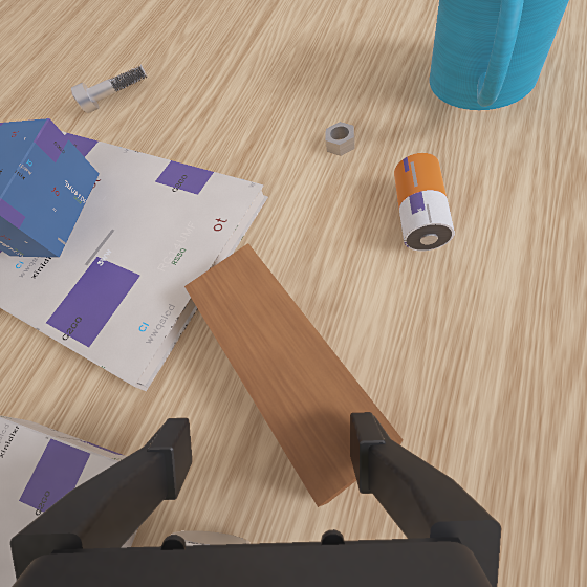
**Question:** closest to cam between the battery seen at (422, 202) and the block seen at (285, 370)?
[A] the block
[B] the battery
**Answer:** [A] the block

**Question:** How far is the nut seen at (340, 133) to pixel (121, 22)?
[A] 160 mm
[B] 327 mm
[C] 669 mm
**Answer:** [B] 327 mm

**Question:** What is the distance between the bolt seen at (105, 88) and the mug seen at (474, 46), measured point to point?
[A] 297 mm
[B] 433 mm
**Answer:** [A] 297 mm

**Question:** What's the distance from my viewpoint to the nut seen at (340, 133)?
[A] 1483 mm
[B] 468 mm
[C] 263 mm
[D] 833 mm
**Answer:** [C] 263 mm

